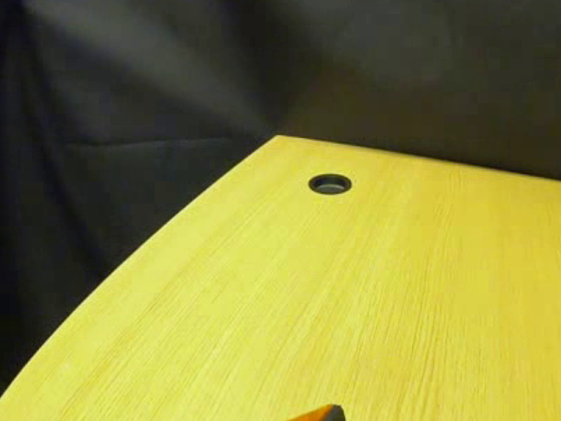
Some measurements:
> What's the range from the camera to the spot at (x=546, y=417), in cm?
about 23 centimeters
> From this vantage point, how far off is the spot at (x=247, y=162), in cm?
about 60 centimeters
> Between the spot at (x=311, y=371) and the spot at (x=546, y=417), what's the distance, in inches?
about 7 inches
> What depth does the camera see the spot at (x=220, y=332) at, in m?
about 0.33 meters
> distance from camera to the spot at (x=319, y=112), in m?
about 0.60 meters
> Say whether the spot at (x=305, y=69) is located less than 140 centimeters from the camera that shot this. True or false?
true
